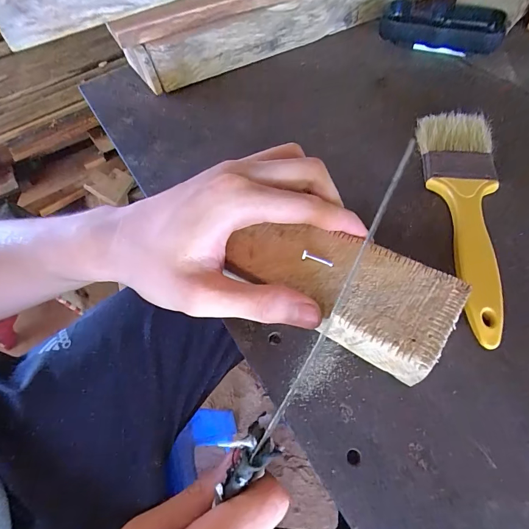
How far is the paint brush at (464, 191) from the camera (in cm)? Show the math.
Opposite edges: (452, 111), (486, 349)
Physical size parallel to the image plane ≈ 15.5 cm
Size in the image = √((486 - 452)² + (349 - 111)²) = 240 px
Focal length ≈ 340 px
Depth = focal length · physical size / size in the image = 340 · 15.5 / 240 = 22.0 cm
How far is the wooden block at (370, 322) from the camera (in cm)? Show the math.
Opposite edges: (232, 233), (445, 345)
Physical size parallel to the image plane ≈ 13.4 cm
Size in the image = √((445 - 232)² + (345 - 233)²) = 241 px
Depth = focal length · physical size / size in the image = 340 · 13.4 / 241 = 18.9 cm
